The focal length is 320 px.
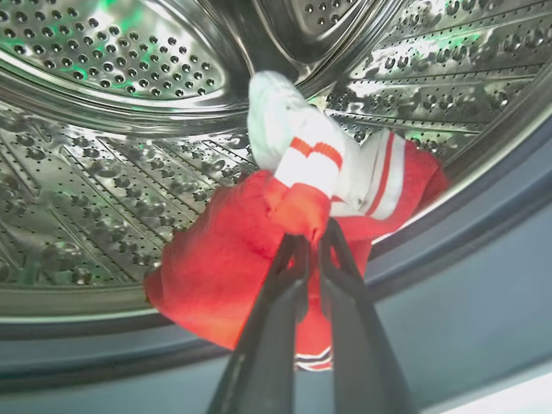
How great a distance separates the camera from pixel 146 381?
155 mm

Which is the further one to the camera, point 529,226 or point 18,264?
point 18,264

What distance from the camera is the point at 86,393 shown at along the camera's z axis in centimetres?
14.2

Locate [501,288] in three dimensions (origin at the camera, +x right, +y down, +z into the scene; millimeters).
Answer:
(104, 38, 135)

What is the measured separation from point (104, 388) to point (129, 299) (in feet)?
0.164

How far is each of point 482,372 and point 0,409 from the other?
191 millimetres

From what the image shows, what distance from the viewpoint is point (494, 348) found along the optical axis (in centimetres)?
12.6

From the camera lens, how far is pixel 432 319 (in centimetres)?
14.8

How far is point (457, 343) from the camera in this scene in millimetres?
136

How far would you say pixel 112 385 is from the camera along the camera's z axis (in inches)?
5.87

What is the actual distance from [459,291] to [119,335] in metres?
0.170

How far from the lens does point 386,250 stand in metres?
0.183

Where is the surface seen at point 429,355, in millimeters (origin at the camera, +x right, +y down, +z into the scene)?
(71, 70, 141)

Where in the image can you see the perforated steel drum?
[69,165]

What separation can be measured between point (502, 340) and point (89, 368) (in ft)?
0.597

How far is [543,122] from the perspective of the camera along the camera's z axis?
137 millimetres

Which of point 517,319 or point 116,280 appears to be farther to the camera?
point 116,280
